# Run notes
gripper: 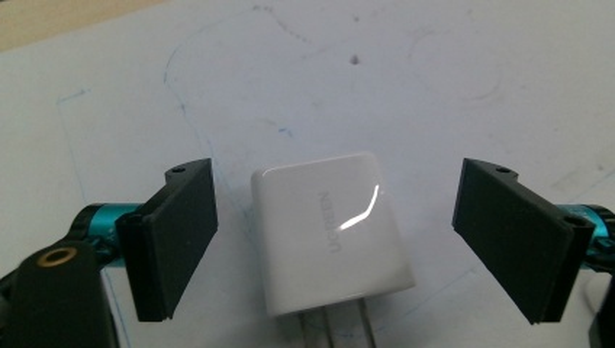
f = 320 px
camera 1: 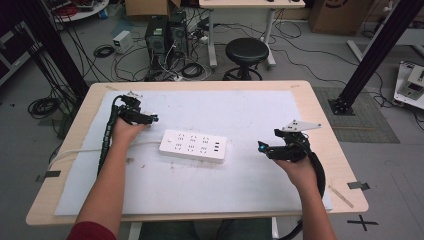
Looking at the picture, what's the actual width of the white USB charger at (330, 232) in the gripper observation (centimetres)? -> 4.4
